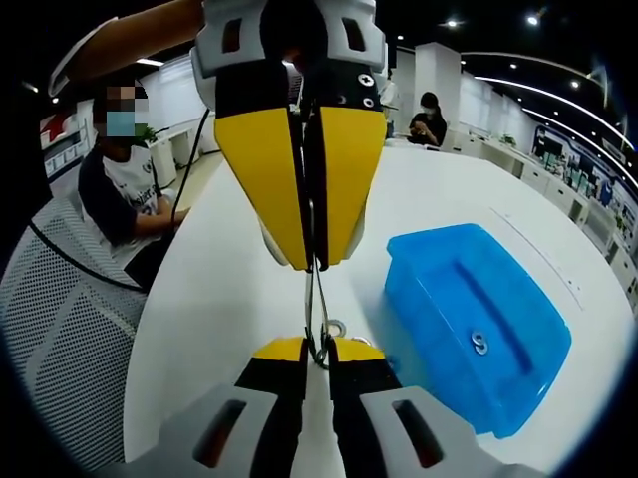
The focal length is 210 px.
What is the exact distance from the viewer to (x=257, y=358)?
0.078m

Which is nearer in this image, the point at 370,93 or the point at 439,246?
the point at 370,93

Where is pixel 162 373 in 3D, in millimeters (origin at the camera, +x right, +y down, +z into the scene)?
(-125, 103, 107)

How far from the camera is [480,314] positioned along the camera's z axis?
0.149 meters

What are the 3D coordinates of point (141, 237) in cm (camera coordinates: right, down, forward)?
(-60.2, -2.1, 51.6)

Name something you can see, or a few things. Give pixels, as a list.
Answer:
- seated person (121, 169)

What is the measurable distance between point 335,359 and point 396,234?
0.660ft

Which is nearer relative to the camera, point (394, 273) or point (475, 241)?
point (394, 273)

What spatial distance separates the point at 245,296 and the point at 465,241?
0.223 m

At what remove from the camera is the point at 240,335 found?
14.6 cm

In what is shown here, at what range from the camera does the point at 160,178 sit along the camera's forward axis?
2.460 m

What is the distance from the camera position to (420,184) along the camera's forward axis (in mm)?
391

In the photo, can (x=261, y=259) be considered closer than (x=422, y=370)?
No

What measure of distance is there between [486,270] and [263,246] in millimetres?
244

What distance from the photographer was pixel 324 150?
52 millimetres

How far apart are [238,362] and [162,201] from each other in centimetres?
80.3

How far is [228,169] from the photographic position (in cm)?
47.2

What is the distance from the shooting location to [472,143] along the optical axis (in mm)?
2207
